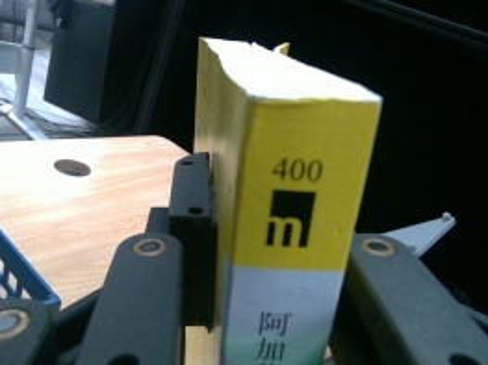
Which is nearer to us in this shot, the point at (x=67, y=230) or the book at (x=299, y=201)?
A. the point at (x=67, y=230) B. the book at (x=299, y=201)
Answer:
B. the book at (x=299, y=201)
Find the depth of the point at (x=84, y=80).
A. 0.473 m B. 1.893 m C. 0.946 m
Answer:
B. 1.893 m
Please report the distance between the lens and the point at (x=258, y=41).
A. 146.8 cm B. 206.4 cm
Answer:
A. 146.8 cm
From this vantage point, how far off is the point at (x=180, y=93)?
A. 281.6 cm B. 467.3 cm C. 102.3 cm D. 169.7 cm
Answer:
D. 169.7 cm
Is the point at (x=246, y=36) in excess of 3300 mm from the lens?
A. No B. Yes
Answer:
A. No
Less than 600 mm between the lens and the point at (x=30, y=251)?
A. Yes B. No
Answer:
A. Yes
